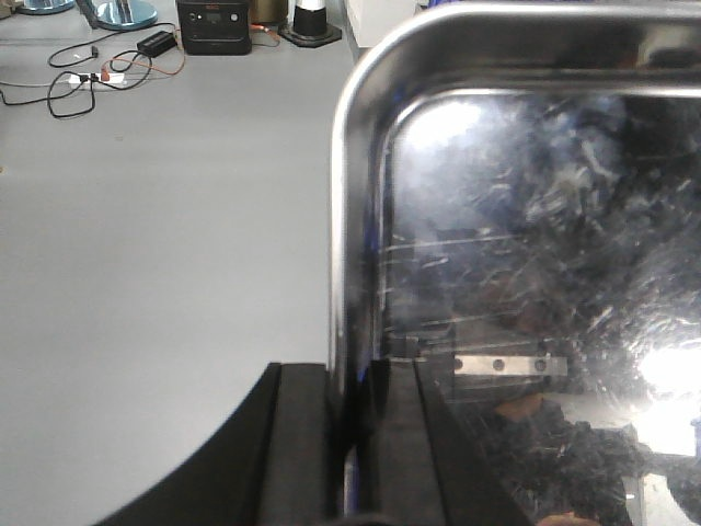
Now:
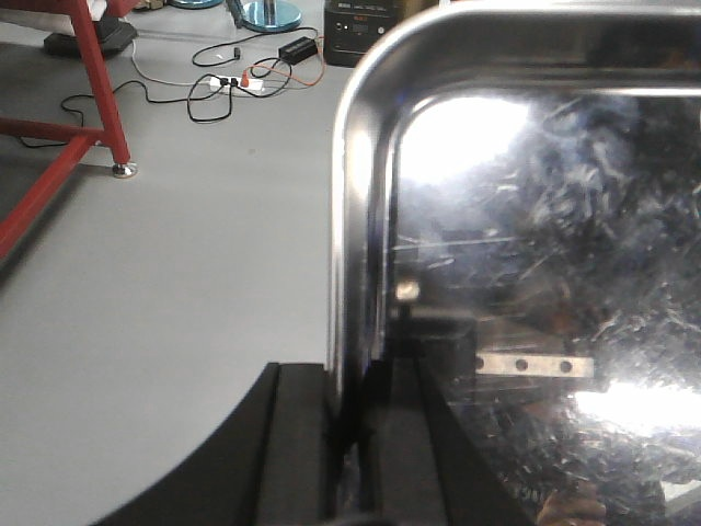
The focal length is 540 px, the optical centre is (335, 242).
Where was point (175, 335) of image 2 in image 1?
[73, 360]
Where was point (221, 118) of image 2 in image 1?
[84, 112]
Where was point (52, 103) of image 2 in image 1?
out of view
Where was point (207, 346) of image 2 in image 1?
[111, 366]
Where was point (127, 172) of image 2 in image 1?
out of view
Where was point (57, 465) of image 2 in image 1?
out of view
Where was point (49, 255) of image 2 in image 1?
out of view
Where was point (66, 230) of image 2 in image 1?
out of view
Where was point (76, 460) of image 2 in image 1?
out of view
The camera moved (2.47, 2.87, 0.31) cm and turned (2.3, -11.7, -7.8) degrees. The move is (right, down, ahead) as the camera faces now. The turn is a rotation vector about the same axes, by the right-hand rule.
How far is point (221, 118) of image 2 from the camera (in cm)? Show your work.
Match in image 1: (84, 112)
Lens distortion: small
With the camera's turn undone = (84, 112) rotated by (-2.3, 11.7, 7.8) degrees = (226, 119)
Parallax in x = 226 - 221 = 5 px, too small to triangulate
Depth by eye ≈ 237.1 cm
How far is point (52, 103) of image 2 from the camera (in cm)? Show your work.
Match in image 1: out of view, so can't triangulate
Depth by eye ≈ 230.3 cm
